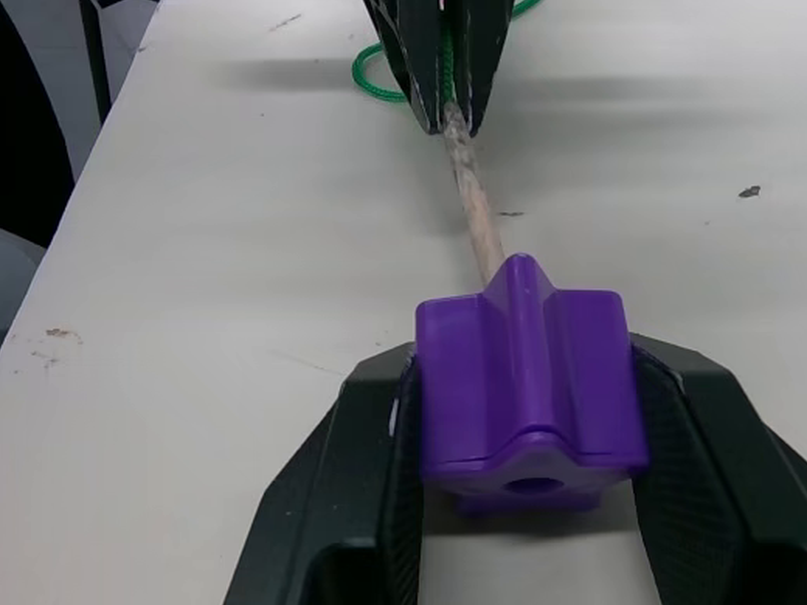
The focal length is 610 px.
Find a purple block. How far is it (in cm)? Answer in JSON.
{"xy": [529, 404], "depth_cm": 7.3}
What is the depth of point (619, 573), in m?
0.088
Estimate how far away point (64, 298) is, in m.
0.116
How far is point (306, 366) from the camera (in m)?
0.107
